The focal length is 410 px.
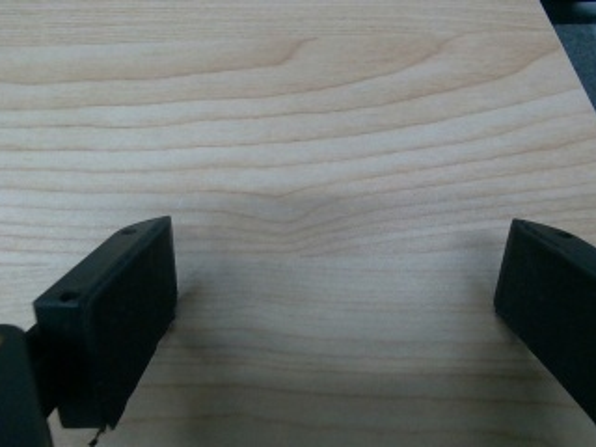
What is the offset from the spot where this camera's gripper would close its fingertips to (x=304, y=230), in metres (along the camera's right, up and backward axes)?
(-0.006, 0.005, -0.005)

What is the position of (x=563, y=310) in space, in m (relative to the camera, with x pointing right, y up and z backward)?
(0.049, -0.016, -0.074)

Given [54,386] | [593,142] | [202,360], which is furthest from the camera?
[593,142]

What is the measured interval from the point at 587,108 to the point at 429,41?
6.0 cm

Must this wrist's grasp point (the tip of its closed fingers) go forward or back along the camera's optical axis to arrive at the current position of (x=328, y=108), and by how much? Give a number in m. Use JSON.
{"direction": "forward", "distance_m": 0.024}

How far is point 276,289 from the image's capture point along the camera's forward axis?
0.109 m

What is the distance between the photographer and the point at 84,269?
6.8 centimetres

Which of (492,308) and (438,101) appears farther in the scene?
(438,101)

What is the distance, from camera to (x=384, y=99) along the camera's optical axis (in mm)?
139

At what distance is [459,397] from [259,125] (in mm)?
97

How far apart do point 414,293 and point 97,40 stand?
14.2cm

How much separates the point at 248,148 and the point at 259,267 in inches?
1.57

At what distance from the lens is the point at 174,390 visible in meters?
0.098

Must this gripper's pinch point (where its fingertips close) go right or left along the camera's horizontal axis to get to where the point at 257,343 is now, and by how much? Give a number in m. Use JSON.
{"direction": "left", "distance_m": 0.018}

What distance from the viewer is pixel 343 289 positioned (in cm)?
11.0

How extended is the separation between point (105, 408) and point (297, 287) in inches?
2.20

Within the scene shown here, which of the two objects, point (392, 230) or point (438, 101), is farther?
point (438, 101)

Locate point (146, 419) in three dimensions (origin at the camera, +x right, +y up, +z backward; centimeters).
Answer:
(-3.6, -4.7, -9.5)

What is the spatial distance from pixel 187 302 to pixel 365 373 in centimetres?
5.0

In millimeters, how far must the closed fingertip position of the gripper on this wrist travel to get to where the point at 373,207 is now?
20

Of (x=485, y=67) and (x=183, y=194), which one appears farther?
(x=485, y=67)

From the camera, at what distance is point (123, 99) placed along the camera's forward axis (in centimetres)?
13.6

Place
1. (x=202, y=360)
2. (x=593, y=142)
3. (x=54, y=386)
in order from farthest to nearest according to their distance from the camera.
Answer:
1. (x=593, y=142)
2. (x=202, y=360)
3. (x=54, y=386)

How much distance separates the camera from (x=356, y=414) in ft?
0.318

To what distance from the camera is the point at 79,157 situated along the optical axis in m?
0.125

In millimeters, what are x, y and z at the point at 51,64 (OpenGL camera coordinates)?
(-88, 57, -143)

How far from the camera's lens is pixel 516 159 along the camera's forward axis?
0.130 m
